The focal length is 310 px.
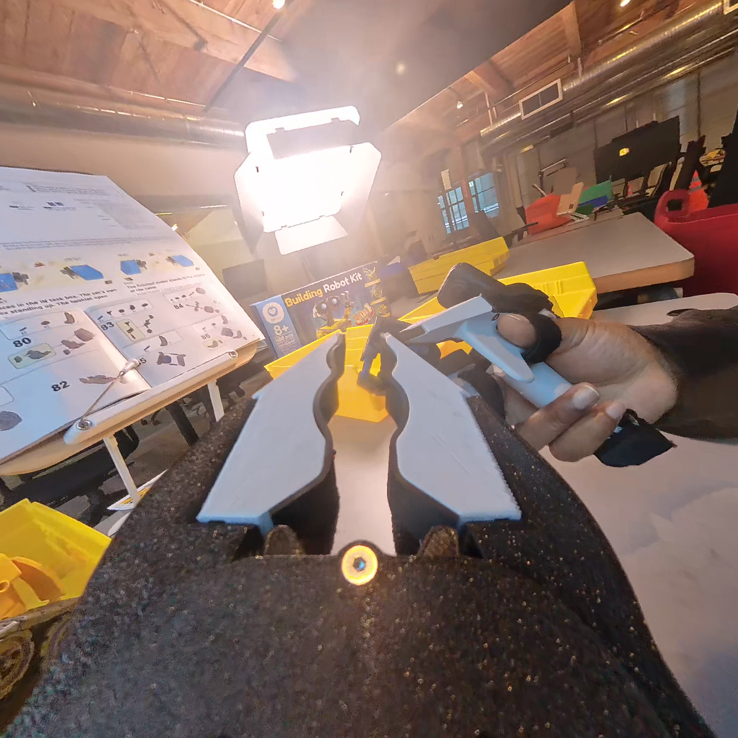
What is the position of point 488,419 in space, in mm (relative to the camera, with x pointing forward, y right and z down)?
(88, 34, 14)

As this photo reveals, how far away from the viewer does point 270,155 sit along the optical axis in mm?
493

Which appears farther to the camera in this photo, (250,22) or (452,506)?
(250,22)

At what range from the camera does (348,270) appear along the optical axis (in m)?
0.794

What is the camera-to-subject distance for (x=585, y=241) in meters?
1.013

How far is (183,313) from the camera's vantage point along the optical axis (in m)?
0.455

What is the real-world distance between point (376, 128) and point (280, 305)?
4.235 meters

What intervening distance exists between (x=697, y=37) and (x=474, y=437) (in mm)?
7196

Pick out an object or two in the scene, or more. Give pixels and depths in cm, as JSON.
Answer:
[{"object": "bright lamp", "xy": [307, 180], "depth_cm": 64.9}, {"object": "instruction booklet", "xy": [120, 299], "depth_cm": 41.0}, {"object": "kit box", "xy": [327, 303], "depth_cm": 73.4}]

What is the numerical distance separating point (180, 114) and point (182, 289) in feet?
12.411

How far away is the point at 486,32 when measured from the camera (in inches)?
116.60

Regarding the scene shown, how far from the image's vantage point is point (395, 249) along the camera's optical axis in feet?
15.392

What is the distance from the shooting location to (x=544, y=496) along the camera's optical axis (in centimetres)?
6.8

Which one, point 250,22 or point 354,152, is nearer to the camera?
point 354,152

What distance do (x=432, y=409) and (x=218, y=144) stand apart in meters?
4.544

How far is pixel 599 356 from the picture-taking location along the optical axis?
7.92 inches

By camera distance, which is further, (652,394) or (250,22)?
(250,22)

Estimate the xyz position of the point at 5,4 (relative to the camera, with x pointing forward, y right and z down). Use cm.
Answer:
(216.0, -253.5, -254.0)
